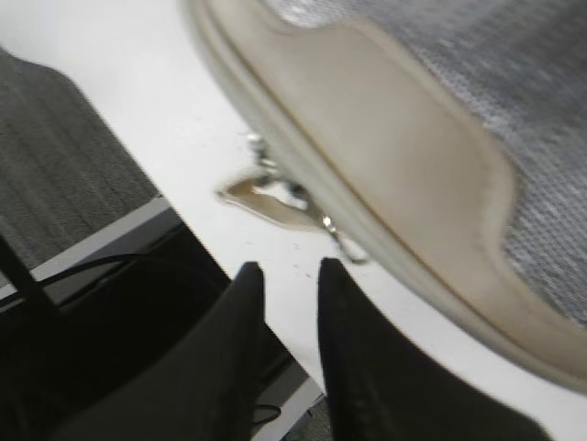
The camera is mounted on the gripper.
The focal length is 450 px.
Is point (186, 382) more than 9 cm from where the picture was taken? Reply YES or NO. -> NO
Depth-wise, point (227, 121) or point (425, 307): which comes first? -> point (425, 307)
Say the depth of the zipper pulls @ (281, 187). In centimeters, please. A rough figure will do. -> about 25 cm
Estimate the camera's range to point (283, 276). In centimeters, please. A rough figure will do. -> about 25 cm
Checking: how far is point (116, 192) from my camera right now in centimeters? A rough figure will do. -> about 137 cm
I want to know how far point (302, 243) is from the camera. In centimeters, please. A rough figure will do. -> about 24 cm
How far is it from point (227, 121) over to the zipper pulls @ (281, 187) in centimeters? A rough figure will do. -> about 5 cm
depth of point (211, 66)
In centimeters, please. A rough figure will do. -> about 25 cm
